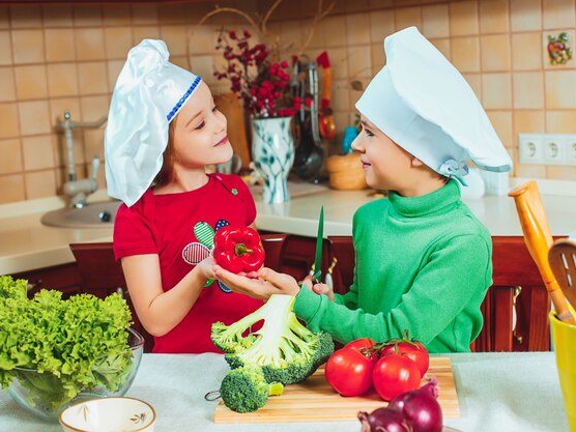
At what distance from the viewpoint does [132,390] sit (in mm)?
1306

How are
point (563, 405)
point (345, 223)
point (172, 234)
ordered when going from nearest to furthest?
point (563, 405), point (172, 234), point (345, 223)

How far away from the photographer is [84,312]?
44.9 inches

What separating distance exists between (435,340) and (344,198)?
1.37 m

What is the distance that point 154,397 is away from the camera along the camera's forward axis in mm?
1265

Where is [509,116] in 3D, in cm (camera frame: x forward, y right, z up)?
(280, 67, 30)

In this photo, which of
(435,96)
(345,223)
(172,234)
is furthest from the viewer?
(345,223)

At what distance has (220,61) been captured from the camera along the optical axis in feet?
11.2

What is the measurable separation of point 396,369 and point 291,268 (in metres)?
1.50

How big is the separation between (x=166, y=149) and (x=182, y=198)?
0.11 metres

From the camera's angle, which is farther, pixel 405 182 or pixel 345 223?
pixel 345 223

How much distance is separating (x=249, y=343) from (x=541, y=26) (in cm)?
176

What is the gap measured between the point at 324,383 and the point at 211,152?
2.17ft

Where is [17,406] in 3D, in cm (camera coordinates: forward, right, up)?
(127, -37, -26)

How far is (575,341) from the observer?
0.97m

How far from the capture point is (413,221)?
1.55 metres

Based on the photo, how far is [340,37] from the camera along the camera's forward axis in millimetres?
3238

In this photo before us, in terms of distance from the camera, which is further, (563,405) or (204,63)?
(204,63)

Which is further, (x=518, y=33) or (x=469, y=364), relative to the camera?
(x=518, y=33)

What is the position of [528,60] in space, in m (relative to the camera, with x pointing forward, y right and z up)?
(2.73, 0.71, 0.46)

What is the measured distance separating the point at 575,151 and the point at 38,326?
1.93 meters

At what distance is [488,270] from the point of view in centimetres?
148

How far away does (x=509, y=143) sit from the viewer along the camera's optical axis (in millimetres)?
2815
